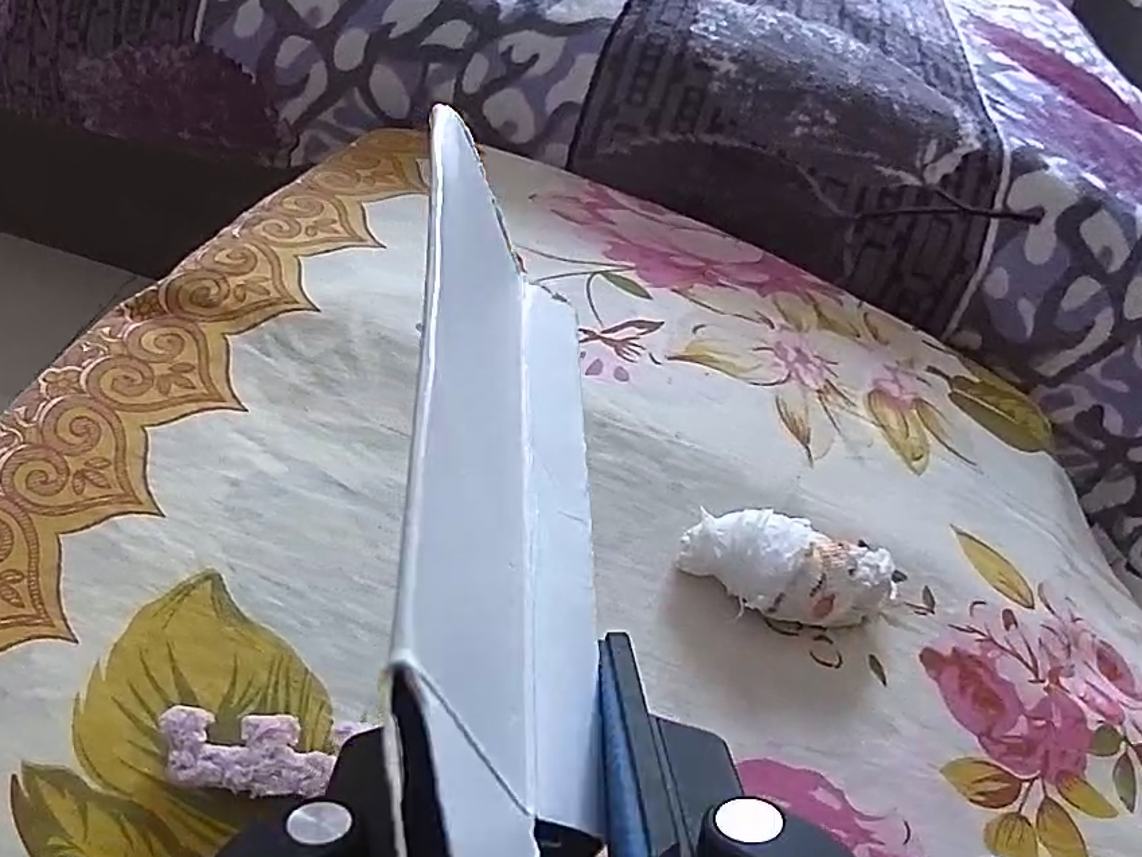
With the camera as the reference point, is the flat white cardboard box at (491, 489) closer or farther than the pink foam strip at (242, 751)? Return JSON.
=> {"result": "closer"}
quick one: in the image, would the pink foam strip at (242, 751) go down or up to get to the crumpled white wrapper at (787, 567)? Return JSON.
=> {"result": "up"}
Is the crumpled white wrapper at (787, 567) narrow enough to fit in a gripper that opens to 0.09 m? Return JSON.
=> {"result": true}
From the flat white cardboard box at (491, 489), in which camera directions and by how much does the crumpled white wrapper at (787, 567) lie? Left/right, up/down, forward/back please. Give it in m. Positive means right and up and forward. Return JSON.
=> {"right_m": 0.099, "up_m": -0.035, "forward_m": 0.185}
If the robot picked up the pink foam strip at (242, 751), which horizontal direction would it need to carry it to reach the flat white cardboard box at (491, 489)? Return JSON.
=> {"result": "right"}
